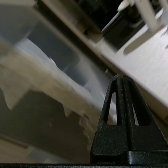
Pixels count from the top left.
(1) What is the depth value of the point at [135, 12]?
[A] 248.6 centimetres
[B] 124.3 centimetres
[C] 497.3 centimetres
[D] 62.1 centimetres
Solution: D
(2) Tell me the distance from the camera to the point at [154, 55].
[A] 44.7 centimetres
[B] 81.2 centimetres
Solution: A
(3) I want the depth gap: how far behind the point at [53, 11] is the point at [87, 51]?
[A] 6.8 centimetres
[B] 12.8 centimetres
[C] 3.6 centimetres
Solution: B
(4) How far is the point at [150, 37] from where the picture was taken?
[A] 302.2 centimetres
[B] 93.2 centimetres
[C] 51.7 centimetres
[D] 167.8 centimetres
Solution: C
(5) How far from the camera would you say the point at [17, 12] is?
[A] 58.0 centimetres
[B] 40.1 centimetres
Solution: A
